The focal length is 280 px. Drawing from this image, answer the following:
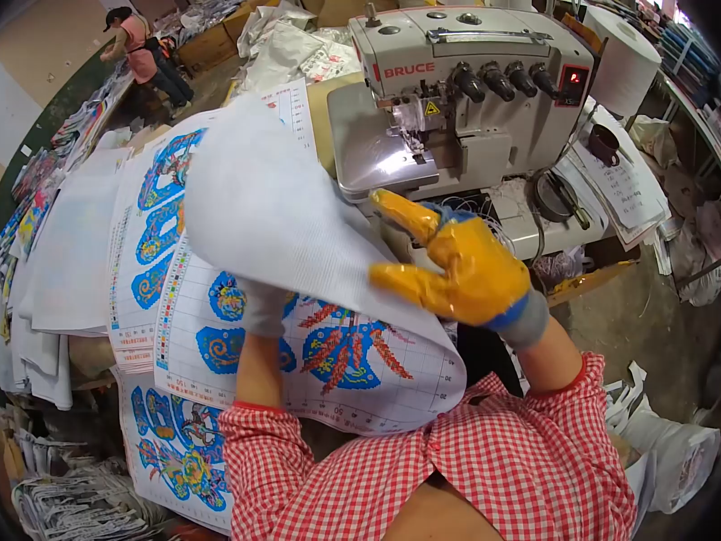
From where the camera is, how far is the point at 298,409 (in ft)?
1.343

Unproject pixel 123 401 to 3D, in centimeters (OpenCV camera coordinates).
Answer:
(-81.0, 46.1, 61.9)

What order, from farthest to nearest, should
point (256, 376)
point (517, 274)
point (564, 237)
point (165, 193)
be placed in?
point (165, 193) > point (564, 237) > point (256, 376) > point (517, 274)

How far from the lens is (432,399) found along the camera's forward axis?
361mm

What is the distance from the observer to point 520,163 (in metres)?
0.353

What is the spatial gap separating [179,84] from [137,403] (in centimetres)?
277.7

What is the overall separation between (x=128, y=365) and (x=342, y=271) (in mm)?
533

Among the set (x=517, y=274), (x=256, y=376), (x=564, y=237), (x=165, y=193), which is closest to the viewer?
(x=517, y=274)

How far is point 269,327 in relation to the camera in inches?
11.92

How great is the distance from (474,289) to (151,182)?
2.325 feet

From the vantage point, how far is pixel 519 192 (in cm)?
37.3

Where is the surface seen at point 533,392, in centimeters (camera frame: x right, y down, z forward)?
(20.2, 14.0, 25.6)

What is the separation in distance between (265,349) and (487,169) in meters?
0.380

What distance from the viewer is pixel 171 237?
44.7 cm

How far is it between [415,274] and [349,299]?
85mm

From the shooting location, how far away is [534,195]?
34.9 centimetres

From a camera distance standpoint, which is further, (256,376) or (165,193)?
(165,193)

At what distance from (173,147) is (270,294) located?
555 mm

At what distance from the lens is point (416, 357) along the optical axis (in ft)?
1.238

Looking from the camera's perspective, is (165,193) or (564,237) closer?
(564,237)

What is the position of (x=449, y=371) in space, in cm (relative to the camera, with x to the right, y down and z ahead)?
(12.5, 14.0, 35.7)

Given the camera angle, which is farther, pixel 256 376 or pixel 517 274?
pixel 256 376

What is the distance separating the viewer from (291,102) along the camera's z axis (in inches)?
21.29
